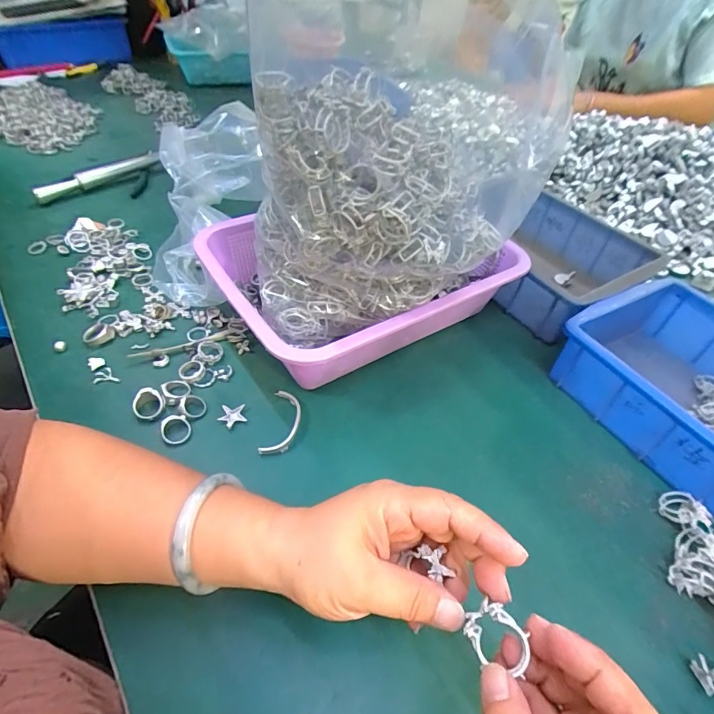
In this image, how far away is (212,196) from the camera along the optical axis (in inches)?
22.22

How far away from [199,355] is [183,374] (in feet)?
0.077

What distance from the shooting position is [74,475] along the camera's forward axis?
248 mm

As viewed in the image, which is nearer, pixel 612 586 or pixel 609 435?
pixel 612 586

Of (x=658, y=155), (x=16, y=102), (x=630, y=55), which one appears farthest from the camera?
(x=630, y=55)

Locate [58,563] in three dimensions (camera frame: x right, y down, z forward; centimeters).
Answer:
(-17.3, 11.9, 24.4)

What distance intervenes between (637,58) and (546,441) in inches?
40.04

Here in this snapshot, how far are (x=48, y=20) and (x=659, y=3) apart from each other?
1.233m

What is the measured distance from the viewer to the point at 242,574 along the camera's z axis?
235mm

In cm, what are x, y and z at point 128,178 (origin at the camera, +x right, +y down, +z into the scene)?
(-33.9, -26.5, 62.6)

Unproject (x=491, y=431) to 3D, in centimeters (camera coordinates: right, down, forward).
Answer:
(12.2, 6.8, 38.3)

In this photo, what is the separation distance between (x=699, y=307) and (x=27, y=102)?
1.055m

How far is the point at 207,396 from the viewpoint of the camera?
0.386 m

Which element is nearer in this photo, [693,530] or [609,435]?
[693,530]

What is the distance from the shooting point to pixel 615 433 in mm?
389

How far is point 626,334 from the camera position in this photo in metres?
0.475

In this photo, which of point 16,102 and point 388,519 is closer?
point 388,519

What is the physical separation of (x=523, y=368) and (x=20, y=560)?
433 millimetres

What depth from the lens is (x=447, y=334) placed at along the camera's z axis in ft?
1.533

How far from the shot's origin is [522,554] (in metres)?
0.200

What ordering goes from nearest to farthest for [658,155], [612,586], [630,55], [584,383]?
[612,586] < [584,383] < [658,155] < [630,55]

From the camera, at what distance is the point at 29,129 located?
685 mm

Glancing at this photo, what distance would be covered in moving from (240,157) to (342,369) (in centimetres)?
39.2
